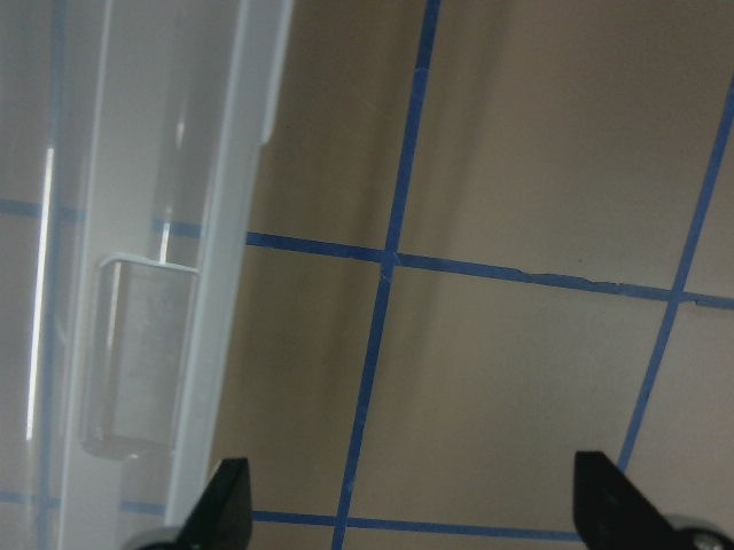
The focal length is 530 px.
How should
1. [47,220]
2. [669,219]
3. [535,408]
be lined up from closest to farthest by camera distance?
1. [47,220]
2. [669,219]
3. [535,408]

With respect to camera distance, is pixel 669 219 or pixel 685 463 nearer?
pixel 669 219

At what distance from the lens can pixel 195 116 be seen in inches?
14.42

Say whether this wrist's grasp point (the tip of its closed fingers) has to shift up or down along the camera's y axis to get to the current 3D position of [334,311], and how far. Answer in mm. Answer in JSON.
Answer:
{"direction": "up", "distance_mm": 30}

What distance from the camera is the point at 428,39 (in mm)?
367

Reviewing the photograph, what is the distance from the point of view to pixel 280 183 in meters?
0.384

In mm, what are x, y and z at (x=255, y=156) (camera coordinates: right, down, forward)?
(-40, -41, 186)

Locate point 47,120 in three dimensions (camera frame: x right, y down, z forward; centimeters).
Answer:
(-21.7, -10.4, 35.8)

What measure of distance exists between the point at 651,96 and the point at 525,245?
0.140 metres

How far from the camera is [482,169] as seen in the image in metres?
0.394

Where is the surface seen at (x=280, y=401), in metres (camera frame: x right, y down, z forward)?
(-0.072, 0.102, 0.429)

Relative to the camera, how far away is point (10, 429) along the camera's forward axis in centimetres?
41.4

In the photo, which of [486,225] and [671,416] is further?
[671,416]

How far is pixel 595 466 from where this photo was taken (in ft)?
0.439

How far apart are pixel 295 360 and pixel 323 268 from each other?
0.078 metres

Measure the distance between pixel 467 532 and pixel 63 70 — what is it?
1.591ft

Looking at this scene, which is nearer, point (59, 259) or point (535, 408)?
point (59, 259)

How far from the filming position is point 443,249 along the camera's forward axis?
407 millimetres

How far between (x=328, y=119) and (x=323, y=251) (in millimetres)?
95

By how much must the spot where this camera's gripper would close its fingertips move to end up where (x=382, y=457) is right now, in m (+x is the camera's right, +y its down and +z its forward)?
(-0.001, 0.097, 0.291)

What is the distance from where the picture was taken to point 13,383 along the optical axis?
0.405 m

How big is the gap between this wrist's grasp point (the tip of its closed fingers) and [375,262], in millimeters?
254

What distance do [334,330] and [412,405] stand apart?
9.3 cm

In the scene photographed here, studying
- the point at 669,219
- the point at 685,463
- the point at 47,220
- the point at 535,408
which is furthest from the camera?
the point at 685,463

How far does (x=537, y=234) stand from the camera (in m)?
0.411

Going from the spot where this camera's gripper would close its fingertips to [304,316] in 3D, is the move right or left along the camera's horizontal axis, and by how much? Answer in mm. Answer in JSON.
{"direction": "left", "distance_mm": 62}

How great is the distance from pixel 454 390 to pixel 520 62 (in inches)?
10.08
